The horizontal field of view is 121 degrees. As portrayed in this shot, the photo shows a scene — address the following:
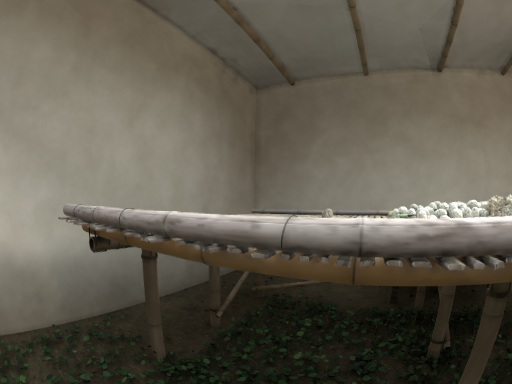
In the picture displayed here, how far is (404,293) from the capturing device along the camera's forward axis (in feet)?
5.990

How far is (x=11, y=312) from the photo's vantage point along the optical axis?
75.1cm

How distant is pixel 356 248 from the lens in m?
0.282

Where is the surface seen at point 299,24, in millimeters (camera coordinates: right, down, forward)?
(432, -1663, 1974)

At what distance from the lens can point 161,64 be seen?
1864mm

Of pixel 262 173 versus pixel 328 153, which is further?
pixel 262 173

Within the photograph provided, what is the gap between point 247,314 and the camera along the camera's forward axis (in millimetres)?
1645

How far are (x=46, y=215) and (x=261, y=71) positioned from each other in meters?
2.905

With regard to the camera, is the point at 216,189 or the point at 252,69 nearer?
the point at 216,189

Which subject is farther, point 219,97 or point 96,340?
point 219,97

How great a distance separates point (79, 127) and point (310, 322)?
80.03 inches

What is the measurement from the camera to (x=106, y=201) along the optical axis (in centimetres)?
147.0

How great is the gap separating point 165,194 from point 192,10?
1.739 meters

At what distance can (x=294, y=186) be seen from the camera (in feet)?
10.226

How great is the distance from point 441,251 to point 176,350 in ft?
4.173

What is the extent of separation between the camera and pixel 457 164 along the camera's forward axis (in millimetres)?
2138

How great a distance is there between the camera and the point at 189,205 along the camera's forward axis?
7.366ft

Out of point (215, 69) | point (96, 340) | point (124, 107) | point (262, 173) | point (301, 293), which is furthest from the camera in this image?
point (262, 173)

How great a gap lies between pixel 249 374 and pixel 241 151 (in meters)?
2.591

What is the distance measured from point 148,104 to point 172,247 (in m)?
1.649

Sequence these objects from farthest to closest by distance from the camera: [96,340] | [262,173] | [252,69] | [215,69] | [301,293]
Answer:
[262,173]
[252,69]
[215,69]
[301,293]
[96,340]

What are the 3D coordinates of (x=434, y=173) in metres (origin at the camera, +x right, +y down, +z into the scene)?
(2.085, -0.216, 2.283)

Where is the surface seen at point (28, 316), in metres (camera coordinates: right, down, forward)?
(-1.369, 0.749, 0.847)
